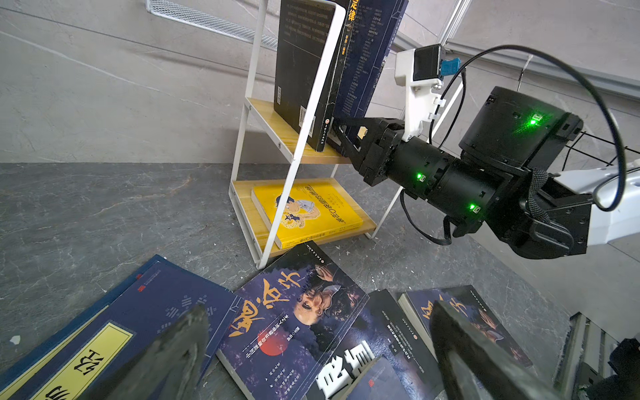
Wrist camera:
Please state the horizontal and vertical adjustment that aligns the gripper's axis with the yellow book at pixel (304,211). 3 centimeters to the left; 15 centimeters down
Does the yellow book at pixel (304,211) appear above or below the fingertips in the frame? above
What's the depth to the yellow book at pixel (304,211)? 46 centimeters
